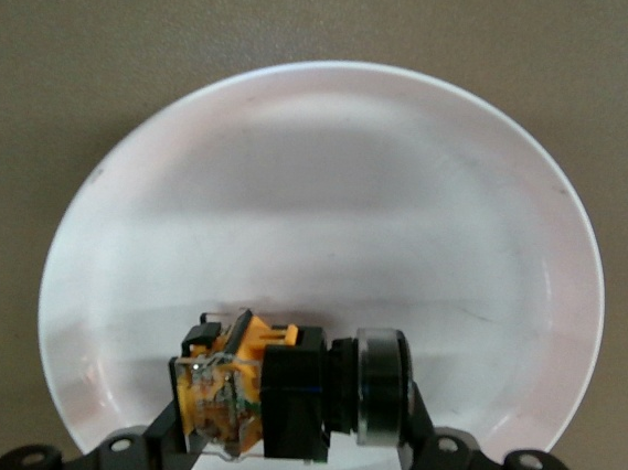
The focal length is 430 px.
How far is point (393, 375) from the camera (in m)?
0.112
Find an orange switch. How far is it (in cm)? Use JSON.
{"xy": [291, 388], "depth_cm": 10.7}
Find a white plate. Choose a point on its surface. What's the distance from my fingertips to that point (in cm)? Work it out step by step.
Where the fingertips would meet: at (304, 400), depth ~ 16.4 cm
White plate: at (330, 199), depth ~ 13.8 cm
Ahead = object depth - fingertip depth = 13.8 - 16.4 = -2.6 cm
Right of the fingertips ~ 1.0 cm
Down from the fingertips ~ -7.4 cm
Distance = sqrt(ahead**2 + right**2 + down**2) = sqrt((-2.6)**2 + 1.0**2 + (-7.4)**2) = 7.9 cm
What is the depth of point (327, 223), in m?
0.139
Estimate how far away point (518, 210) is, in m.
0.138
